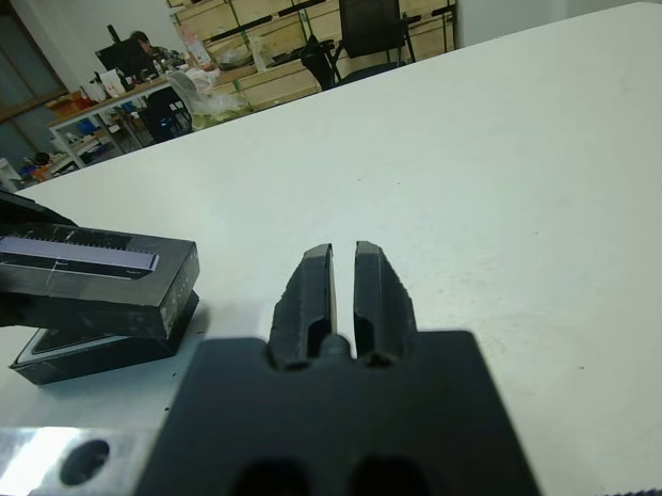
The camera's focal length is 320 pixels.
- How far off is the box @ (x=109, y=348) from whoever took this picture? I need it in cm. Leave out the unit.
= 18.5
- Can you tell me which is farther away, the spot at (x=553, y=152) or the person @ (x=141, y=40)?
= person @ (x=141, y=40)
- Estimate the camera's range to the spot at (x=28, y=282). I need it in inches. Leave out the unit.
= 5.9
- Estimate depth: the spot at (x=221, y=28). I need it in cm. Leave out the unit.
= 276.1
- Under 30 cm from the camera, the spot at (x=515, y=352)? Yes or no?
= yes
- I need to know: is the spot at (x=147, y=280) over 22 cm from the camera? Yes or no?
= no
